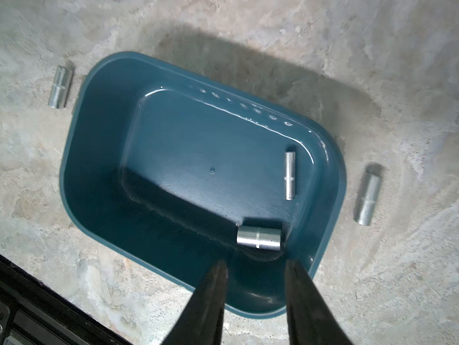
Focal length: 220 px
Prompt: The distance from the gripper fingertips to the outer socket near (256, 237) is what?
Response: 136 millimeters

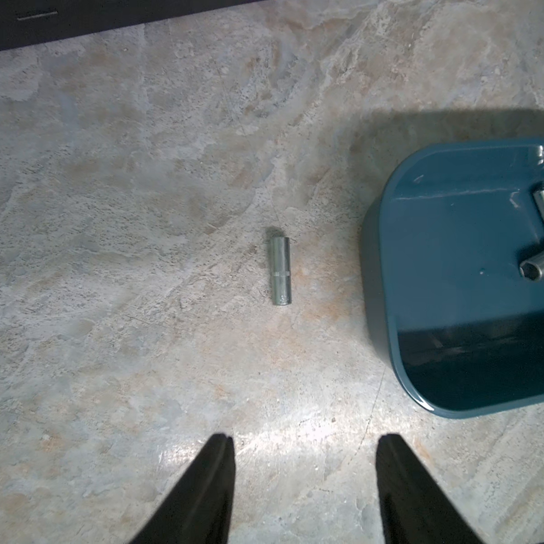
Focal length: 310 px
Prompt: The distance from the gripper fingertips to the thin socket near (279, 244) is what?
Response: 150 millimeters

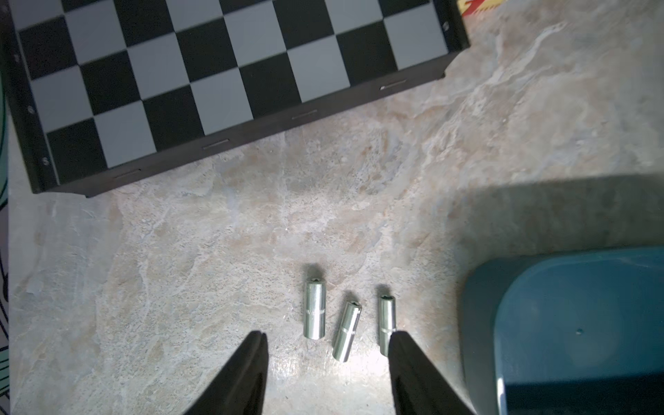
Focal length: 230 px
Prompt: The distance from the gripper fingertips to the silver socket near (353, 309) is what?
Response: 118 millimeters

